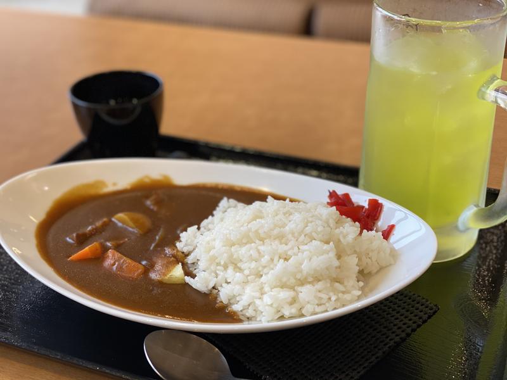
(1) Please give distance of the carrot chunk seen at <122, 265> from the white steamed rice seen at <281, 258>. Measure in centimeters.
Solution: roughly 10.7 cm
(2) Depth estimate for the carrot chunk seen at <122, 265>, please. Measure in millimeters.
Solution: Somewhere near 621 mm.
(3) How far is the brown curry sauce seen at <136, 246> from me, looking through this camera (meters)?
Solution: The depth is 0.646 m.
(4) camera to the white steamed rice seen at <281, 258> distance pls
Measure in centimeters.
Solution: Approximately 59.5 cm.
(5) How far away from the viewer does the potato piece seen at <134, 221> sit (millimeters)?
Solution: 668 mm, roughly.
